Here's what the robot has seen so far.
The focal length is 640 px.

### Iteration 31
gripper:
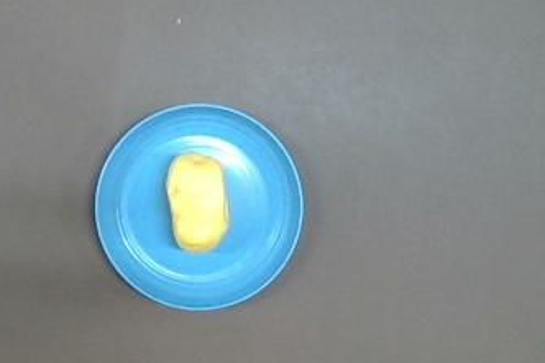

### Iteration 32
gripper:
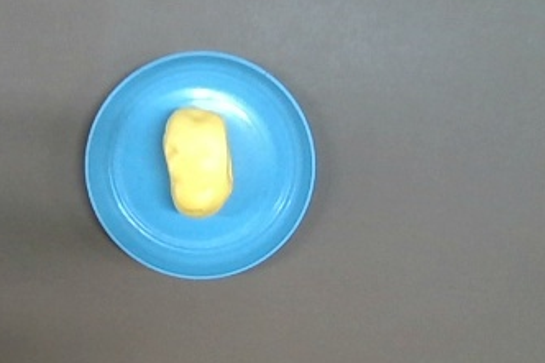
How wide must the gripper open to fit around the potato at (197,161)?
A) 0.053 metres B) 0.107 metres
A
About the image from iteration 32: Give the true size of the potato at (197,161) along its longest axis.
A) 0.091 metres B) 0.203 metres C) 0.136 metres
A
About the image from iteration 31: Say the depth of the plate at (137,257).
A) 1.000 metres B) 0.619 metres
B
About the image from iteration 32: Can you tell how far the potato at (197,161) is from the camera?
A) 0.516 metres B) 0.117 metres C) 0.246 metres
A
